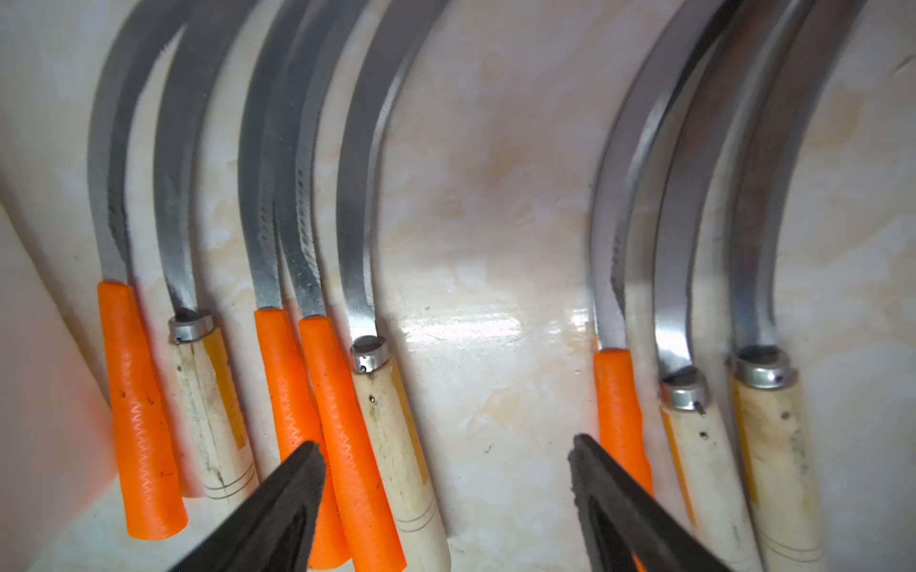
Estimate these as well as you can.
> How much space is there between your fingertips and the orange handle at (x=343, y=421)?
Close to 3.3 inches.
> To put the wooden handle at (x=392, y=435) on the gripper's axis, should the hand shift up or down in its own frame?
Go down.
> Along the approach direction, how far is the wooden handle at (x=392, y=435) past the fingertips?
Something like 1.6 inches.
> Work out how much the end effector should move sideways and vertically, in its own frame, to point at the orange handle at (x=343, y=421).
The gripper should go 2.1 inches to the left and 1.7 inches down.
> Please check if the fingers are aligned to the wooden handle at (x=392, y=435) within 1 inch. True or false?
False
